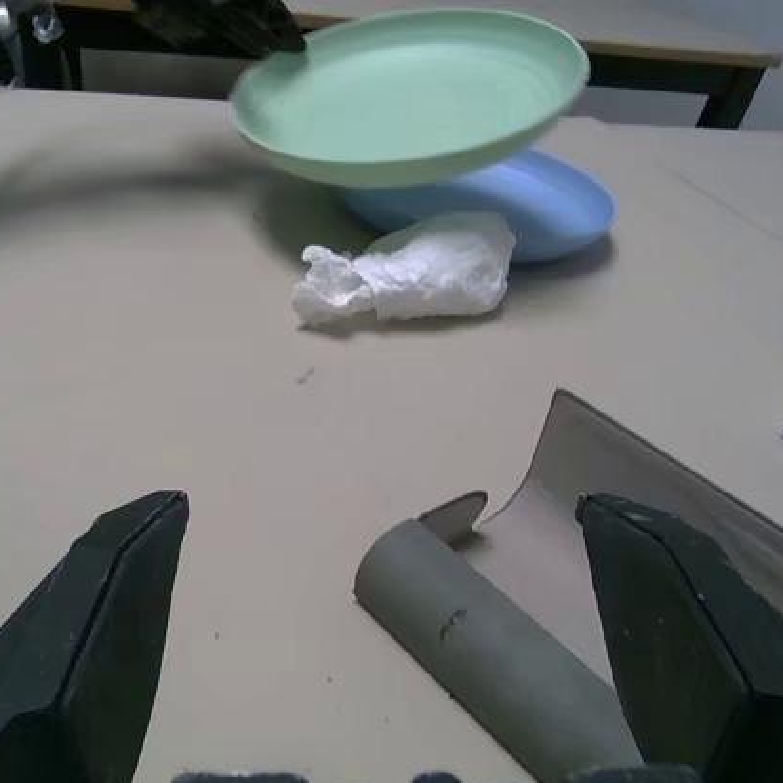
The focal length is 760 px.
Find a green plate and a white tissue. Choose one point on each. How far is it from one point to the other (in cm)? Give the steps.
Green plate: pixel (418, 96), depth: about 42.5 cm
White tissue: pixel (442, 265), depth: about 35.9 cm
Offset in the image plane: about 11.3 cm
Depth offset = 42.5 - 35.9 = 6.6 cm
Straight-line distance = sqrt(offset in the image plane^2 + depth offset^2) = sqrt(11.3^2 + 6.6^2) = 13.1 cm
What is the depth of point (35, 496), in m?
0.247
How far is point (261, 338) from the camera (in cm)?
34.3
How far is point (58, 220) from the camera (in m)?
0.407
